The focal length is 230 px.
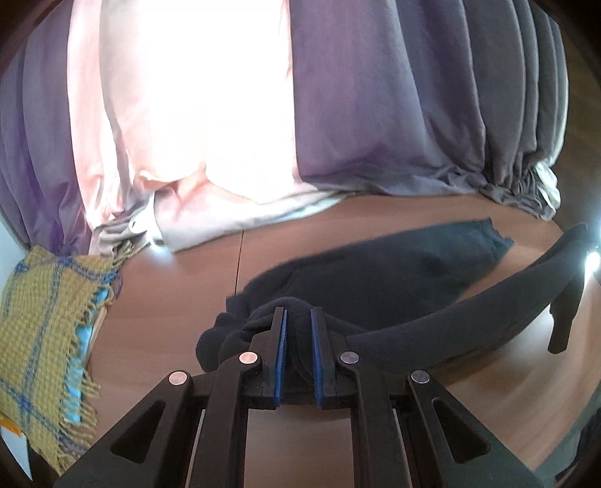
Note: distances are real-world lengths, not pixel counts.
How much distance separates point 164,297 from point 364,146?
17.62 inches

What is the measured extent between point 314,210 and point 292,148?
13.4 centimetres

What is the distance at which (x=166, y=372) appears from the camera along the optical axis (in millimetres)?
241

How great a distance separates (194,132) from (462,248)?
1.646 feet

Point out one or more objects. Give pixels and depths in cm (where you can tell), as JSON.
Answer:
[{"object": "yellow-and-blue fringed woven cloth", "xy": [41, 338]}, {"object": "wooden table", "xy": [180, 307], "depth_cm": 32.1}]

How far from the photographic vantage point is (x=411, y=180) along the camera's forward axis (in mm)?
475

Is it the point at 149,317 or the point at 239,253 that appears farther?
the point at 239,253

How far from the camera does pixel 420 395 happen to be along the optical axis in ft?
0.177

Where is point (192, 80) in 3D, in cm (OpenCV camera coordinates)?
(-16.4, -26.8, 25.2)

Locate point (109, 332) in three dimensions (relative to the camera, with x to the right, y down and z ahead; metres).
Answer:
(-0.332, 0.139, 0.285)

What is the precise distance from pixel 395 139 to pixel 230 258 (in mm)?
377

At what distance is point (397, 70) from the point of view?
26.2 cm

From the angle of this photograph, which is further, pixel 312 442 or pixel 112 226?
pixel 112 226

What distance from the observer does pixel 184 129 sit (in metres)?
0.307

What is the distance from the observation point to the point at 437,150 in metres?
0.451

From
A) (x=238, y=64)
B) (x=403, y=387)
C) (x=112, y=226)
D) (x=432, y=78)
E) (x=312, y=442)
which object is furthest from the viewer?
(x=112, y=226)

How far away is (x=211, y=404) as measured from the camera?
5.2cm

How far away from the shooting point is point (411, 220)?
0.424 meters
